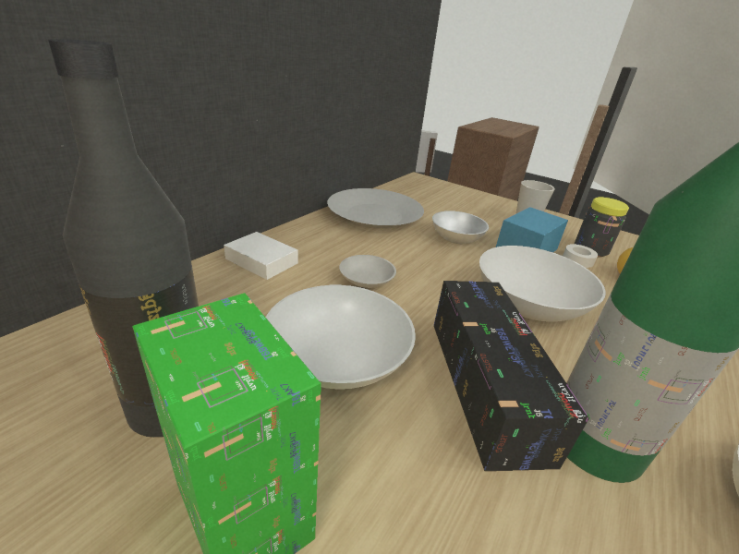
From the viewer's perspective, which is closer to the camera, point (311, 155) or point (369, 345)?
point (369, 345)

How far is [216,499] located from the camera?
0.199 meters

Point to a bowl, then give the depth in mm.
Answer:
(459, 225), 787 mm

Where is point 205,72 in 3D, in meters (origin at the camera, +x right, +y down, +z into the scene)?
(-0.213, -0.266, 0.517)

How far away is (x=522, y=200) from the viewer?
815 mm

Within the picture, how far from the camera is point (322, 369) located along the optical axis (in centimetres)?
43.3

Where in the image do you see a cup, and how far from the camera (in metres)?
(534, 195), 0.792 metres

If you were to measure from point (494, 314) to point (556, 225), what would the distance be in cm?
35.1

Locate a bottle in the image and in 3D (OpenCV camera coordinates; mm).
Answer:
(119, 226), at (-160, -32, 254)

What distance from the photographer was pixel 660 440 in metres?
0.325

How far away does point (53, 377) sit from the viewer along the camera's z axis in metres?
0.396

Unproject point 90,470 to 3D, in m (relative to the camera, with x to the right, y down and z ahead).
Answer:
(-0.225, 0.156, 0.321)

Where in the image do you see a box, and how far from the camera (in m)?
[260, 255], 0.588 m

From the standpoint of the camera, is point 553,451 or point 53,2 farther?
point 53,2

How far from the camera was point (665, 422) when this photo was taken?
31.1cm

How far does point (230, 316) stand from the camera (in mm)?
246

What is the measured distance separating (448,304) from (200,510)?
0.331m

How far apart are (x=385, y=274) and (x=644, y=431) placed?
0.373 metres

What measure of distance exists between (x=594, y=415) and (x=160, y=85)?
0.579 meters

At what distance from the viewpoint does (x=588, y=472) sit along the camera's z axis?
35.9 centimetres

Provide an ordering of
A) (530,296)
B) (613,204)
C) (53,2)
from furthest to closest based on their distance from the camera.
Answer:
(613,204)
(530,296)
(53,2)
